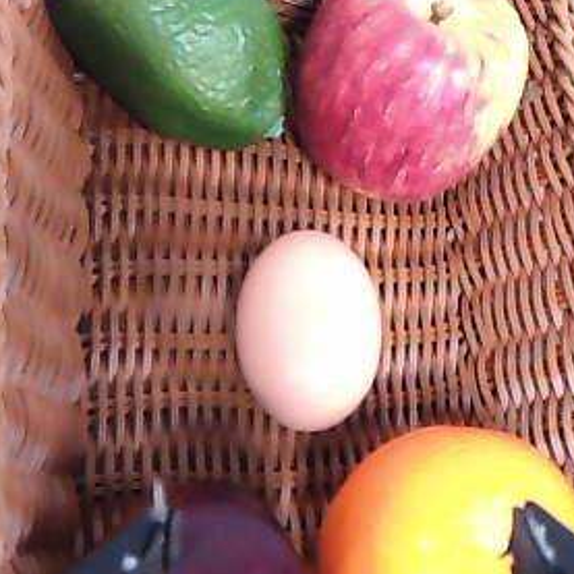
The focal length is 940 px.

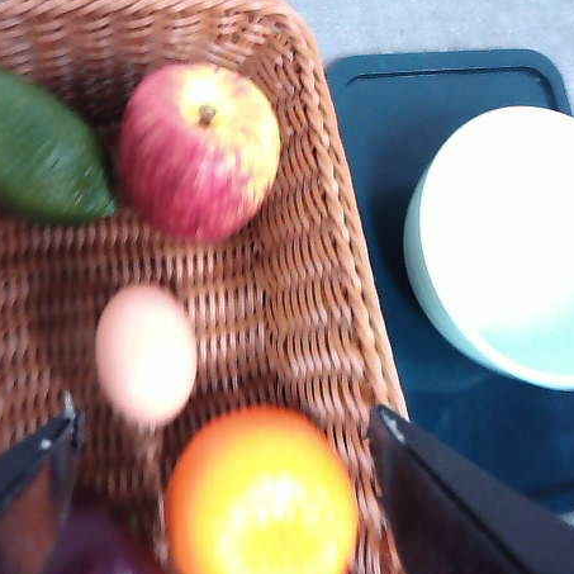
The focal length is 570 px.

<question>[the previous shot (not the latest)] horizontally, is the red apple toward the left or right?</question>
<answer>Right</answer>
